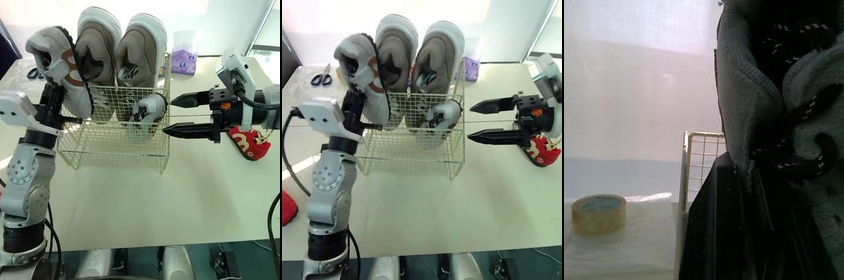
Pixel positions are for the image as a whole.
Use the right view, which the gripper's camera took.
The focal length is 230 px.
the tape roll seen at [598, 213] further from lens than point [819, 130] Yes
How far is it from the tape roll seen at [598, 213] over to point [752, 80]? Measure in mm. About 481mm
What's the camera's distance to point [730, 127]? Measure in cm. About 7cm
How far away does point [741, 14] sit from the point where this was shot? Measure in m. About 0.07m
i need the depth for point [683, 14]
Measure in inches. About 24in
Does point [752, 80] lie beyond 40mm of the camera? Yes
